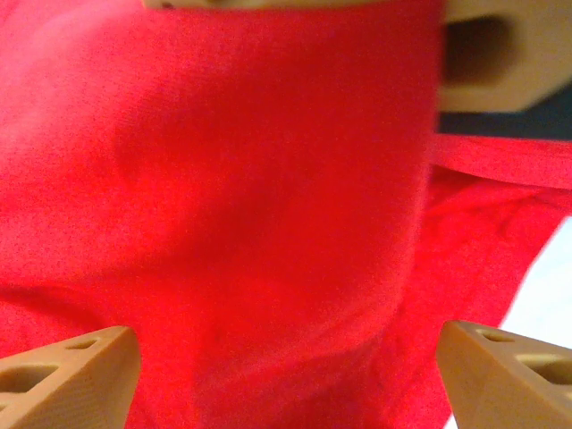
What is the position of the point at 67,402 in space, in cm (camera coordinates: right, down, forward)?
(-4.1, 3.6, 6.5)

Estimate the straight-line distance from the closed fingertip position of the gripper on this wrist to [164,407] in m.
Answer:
0.096

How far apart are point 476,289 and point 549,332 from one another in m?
0.035

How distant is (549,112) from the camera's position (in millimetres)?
37

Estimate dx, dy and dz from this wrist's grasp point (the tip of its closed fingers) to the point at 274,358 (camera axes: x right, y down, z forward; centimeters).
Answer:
(-0.4, 3.0, 5.8)

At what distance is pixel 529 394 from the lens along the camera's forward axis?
0.198ft

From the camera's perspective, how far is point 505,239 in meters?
0.173

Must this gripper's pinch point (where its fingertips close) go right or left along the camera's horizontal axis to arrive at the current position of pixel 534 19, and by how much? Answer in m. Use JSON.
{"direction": "right", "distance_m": 0.022}

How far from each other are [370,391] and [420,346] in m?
0.031

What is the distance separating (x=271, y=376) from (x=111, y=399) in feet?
0.287

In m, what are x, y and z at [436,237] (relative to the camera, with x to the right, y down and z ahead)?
(0.079, 0.013, 0.178)

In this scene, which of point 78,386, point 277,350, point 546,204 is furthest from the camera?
point 546,204

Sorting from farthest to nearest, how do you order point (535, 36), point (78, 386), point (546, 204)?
point (546, 204) > point (78, 386) > point (535, 36)

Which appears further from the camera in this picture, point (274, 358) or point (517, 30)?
point (274, 358)

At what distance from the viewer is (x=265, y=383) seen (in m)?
0.156

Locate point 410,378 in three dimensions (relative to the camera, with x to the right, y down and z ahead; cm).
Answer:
(5.8, 7.5, 15.7)

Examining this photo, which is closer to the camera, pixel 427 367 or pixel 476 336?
pixel 476 336

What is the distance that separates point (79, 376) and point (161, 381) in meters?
0.098

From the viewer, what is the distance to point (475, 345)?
77 mm

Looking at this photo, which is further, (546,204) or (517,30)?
(546,204)

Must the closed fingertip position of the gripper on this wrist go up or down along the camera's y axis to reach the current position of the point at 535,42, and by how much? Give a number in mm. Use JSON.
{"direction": "up", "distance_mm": 50}

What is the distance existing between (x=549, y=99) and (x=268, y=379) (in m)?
0.151

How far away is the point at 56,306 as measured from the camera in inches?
6.42

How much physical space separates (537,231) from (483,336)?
12.3 centimetres

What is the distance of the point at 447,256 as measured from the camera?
175 mm

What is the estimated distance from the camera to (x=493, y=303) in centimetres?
16.6

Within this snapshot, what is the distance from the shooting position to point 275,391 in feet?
0.514
